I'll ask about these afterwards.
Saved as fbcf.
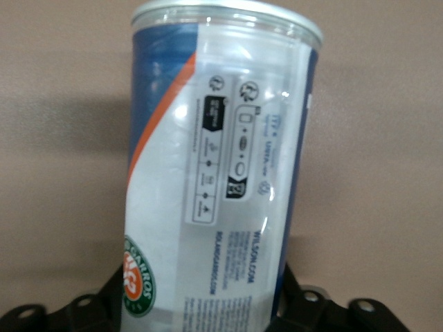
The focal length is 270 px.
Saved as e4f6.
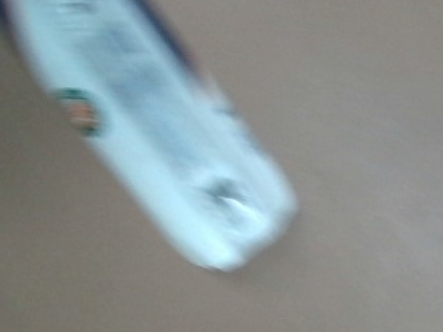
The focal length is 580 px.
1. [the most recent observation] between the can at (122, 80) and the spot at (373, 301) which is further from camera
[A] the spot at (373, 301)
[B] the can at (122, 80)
[A] the spot at (373, 301)
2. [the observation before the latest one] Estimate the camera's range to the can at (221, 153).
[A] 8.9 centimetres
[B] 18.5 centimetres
[A] 8.9 centimetres
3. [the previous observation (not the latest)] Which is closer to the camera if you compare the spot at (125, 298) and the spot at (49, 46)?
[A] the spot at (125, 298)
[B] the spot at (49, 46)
[A] the spot at (125, 298)
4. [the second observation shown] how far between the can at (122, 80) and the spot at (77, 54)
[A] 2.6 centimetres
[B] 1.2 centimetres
[A] 2.6 centimetres
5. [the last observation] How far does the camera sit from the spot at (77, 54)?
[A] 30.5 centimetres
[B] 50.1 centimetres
[A] 30.5 centimetres
